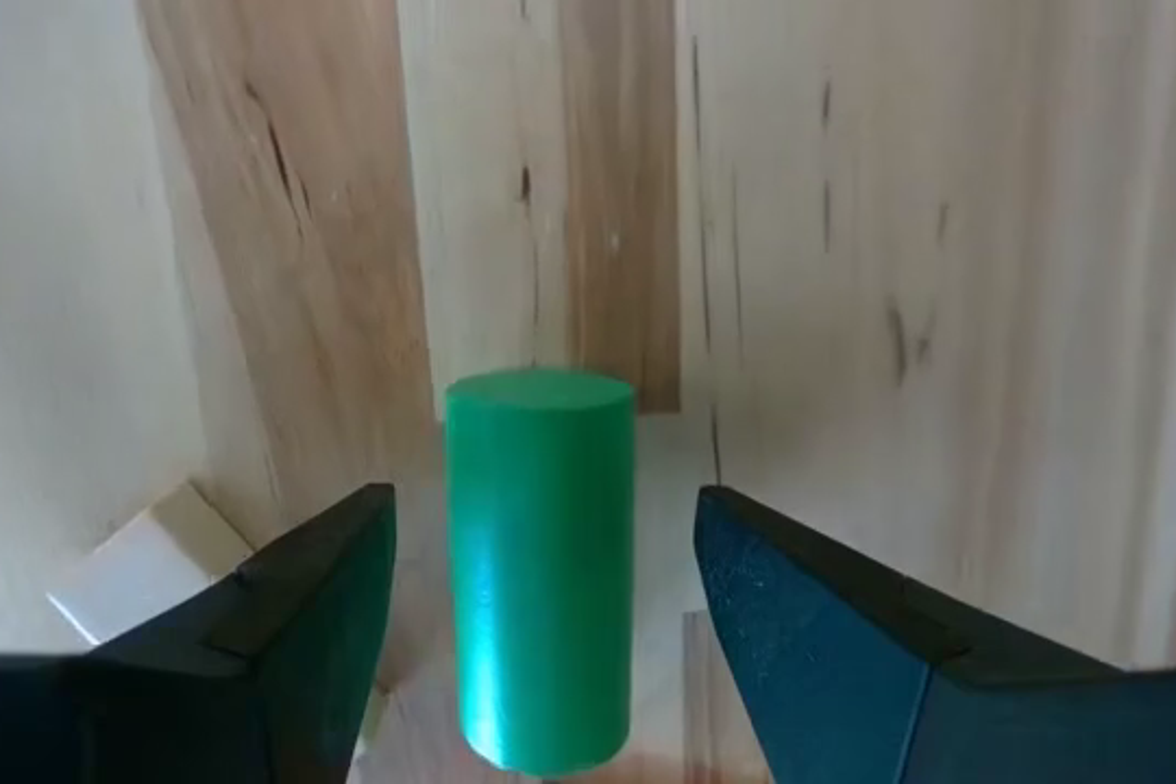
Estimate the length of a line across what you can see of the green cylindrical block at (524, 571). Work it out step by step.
Physical size ≈ 2.8 cm
Endpoints: (451, 571), (630, 571)
Size in the image = 630 − 451 = 179 px
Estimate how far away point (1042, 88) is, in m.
0.107
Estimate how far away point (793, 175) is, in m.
0.113
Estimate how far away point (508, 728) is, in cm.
11.0
